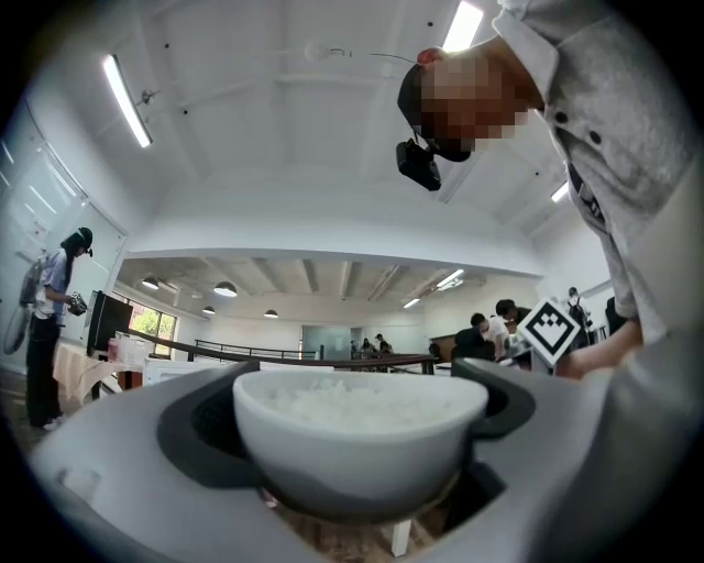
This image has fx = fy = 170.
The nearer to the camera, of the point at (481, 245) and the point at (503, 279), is the point at (481, 245).
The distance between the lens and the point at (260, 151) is 2.02 metres.
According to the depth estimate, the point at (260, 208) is 1.98 metres from the camera.
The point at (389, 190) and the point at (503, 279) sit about 4.21 metres from each other.
